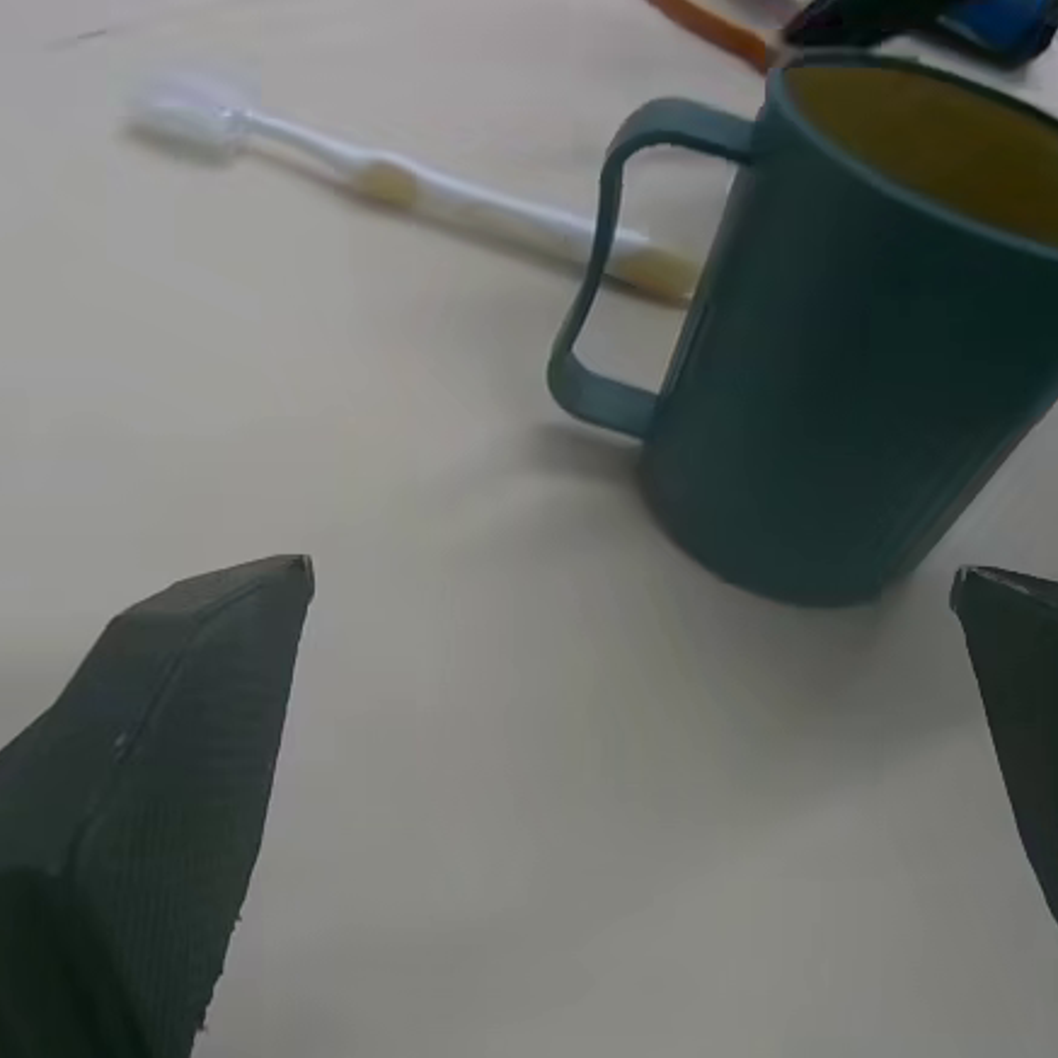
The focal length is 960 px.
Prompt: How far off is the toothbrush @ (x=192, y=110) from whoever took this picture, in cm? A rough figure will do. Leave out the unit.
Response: 31

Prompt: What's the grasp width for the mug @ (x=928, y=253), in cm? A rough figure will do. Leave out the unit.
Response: 10

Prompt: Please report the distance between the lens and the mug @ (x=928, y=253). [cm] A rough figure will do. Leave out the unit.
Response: 15

